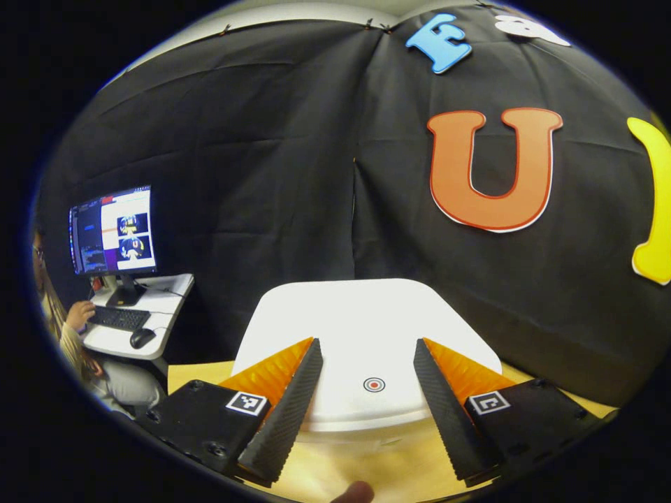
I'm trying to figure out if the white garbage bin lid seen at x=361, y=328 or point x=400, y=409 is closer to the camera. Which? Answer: Point x=400, y=409.
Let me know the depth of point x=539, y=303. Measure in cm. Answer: About 24.8 cm.
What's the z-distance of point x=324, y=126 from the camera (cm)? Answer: About 59.3 cm.
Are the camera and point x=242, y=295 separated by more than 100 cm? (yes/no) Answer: No.
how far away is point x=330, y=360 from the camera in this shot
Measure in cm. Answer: About 14.7 cm.
